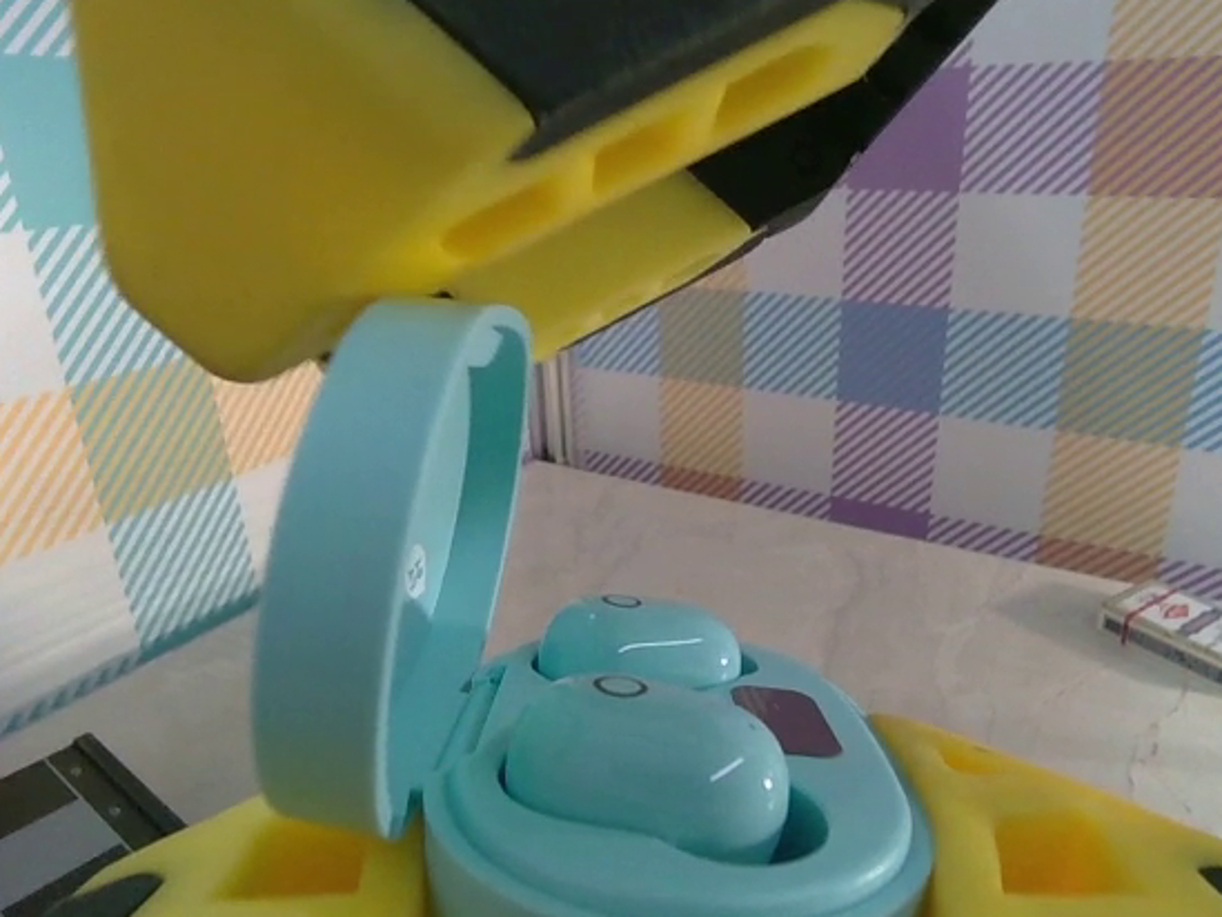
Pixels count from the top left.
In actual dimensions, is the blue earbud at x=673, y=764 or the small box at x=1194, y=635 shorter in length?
the blue earbud

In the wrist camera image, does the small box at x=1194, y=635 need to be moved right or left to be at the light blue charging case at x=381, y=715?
left

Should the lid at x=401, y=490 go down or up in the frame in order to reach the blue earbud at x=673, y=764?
down

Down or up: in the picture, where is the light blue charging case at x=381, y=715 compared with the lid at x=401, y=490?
down

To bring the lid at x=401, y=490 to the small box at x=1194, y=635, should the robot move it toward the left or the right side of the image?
right

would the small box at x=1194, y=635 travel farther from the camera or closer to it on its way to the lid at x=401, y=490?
closer

